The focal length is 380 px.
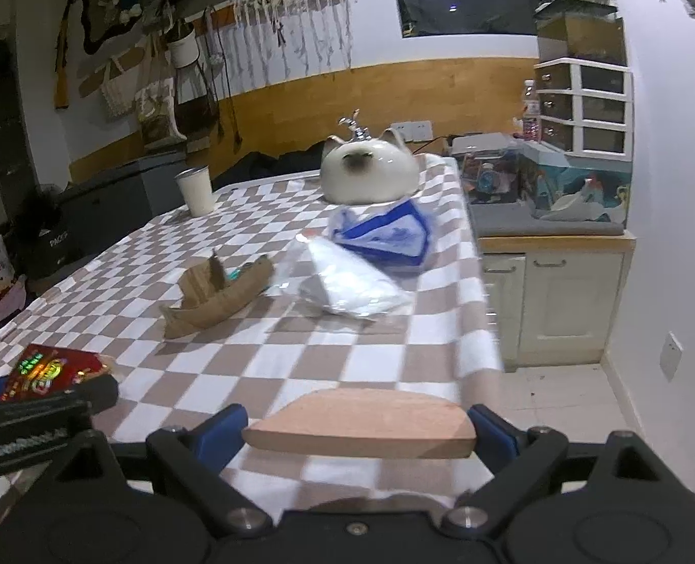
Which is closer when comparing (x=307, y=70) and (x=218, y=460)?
(x=218, y=460)

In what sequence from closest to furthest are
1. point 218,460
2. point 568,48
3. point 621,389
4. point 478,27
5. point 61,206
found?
1. point 218,460
2. point 568,48
3. point 621,389
4. point 478,27
5. point 61,206

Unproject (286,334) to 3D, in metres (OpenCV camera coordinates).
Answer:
(-0.049, 0.042, 0.302)

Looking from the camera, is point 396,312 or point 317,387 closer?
point 317,387

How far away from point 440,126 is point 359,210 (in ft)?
3.507

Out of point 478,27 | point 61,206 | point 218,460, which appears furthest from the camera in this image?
point 61,206

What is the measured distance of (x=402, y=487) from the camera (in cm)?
15.9

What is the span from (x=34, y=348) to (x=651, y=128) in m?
1.223

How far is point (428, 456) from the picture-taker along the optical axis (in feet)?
0.364

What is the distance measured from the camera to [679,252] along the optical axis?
2.150 feet

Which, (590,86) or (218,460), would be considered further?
(590,86)

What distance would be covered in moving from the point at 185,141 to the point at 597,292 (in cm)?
184.1

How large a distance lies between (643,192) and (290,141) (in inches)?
54.84

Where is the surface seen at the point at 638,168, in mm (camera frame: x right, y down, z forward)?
(832, -352, 820)

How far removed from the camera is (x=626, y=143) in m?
0.827

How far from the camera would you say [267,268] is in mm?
345

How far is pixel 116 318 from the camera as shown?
39.3 centimetres

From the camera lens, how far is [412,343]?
0.262 meters

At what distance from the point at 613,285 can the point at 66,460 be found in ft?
4.273

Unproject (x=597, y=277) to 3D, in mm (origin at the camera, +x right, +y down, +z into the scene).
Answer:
(778, -30, 997)

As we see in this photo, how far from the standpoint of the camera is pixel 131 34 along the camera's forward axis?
1.442 meters

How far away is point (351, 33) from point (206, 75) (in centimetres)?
69.1

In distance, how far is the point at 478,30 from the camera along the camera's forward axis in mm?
1253
